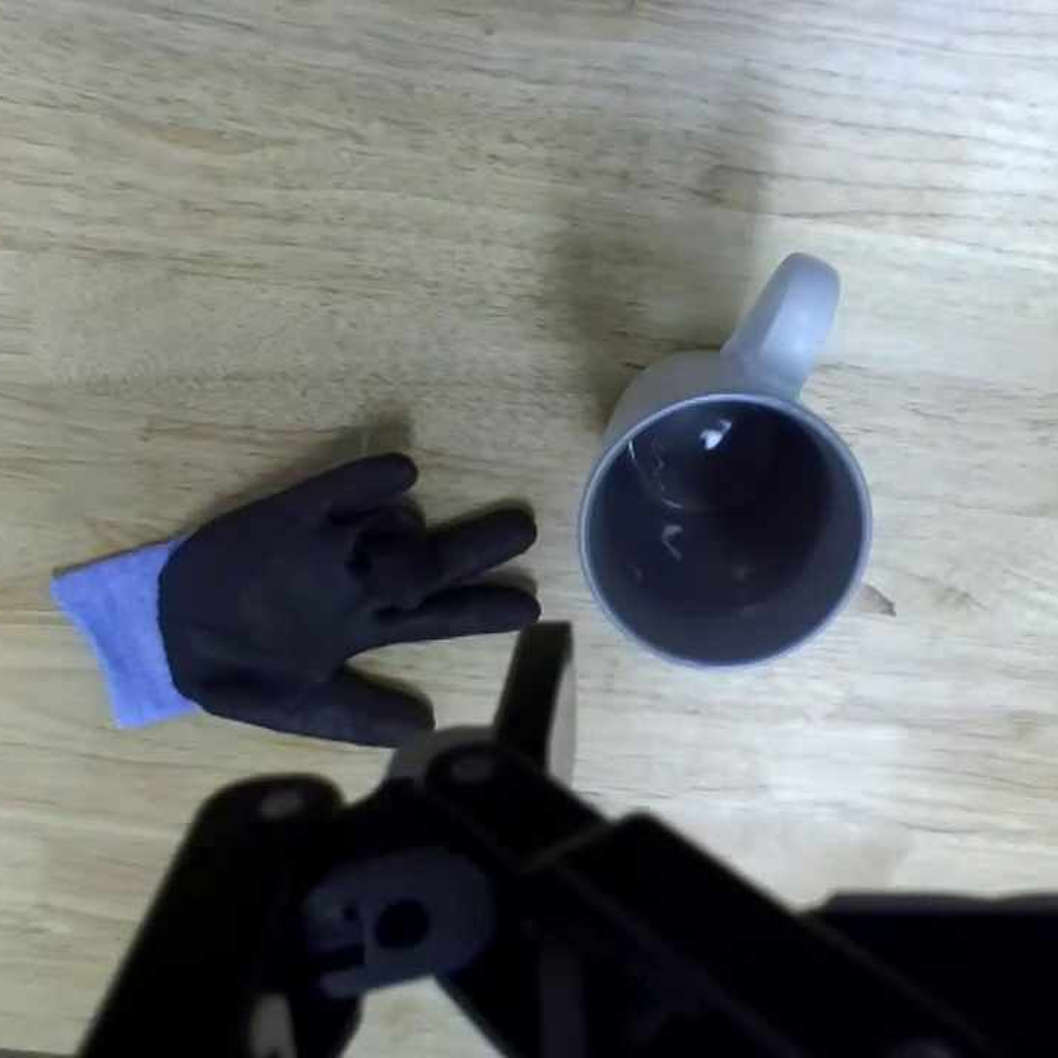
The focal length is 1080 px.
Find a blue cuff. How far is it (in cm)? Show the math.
Position in the image: (130, 632)
Opposite edges: (113, 557), (156, 720)
Span in pixels = √((156 − 113)² + (720 − 557)²) = 169 px
Real span ≈ 7.2 cm
Distance = focal length × real span / span in pixels = 1080 × 7.2 / 169 = 46.0 cm
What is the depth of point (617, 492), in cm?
37.9
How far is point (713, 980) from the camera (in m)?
0.079
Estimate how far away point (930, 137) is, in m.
0.397
